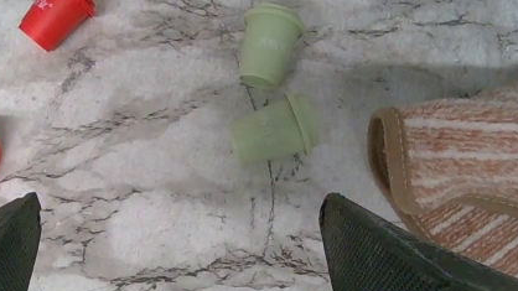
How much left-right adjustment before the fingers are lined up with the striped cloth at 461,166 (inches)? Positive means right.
5.0
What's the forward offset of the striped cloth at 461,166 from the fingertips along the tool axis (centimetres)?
5.0
